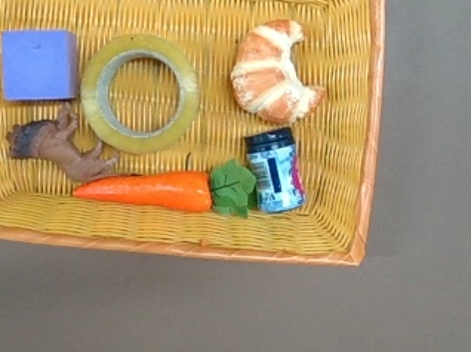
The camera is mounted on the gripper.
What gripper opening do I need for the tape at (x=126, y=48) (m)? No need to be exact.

around 0.11 meters

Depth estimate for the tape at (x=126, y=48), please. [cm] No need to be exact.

around 53 centimeters

